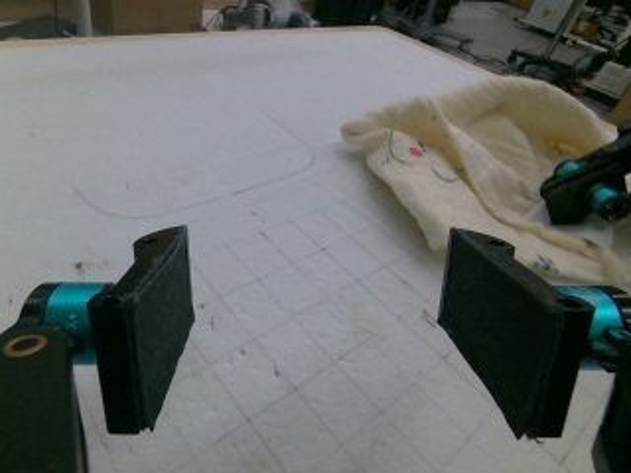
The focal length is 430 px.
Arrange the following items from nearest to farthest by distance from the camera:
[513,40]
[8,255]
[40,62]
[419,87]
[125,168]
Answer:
[8,255] < [125,168] < [40,62] < [419,87] < [513,40]

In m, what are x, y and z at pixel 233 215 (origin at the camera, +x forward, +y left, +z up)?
(0.212, 0.041, 0.010)

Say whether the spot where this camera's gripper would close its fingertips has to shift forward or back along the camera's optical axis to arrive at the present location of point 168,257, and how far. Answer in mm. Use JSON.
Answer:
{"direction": "back", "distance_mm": 30}

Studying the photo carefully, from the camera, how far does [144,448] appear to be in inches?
4.77

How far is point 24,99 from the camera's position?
0.252 m

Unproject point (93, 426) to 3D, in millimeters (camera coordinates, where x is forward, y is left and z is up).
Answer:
(107, 58, -50)

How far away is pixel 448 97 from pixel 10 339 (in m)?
0.285

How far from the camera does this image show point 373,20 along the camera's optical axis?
3.246 metres

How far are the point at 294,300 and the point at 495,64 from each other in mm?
3488

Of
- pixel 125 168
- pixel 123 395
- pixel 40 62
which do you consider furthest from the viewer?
pixel 40 62

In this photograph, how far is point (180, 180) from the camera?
0.224 m

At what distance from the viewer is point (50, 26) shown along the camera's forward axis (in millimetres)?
1880

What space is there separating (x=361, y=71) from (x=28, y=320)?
0.412m

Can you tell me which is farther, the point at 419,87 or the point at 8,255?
the point at 419,87

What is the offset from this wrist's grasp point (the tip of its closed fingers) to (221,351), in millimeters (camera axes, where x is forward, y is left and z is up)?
(39, 33, -34)

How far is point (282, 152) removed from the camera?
0.888 ft

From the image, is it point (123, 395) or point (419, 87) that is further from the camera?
point (419, 87)

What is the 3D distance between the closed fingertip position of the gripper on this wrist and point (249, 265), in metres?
0.081

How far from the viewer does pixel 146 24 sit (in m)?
2.134

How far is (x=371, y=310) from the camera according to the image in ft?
0.608

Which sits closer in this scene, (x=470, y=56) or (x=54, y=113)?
(x=54, y=113)

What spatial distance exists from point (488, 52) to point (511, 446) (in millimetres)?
3706

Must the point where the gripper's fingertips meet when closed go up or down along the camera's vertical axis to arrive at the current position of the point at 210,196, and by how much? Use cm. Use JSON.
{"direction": "up", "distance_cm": 2.9}

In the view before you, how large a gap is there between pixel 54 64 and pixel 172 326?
0.305 m

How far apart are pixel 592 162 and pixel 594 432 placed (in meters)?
0.165

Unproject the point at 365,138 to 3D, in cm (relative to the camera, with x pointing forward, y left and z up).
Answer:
(27.4, -3.1, 6.2)

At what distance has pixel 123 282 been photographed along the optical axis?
0.071m
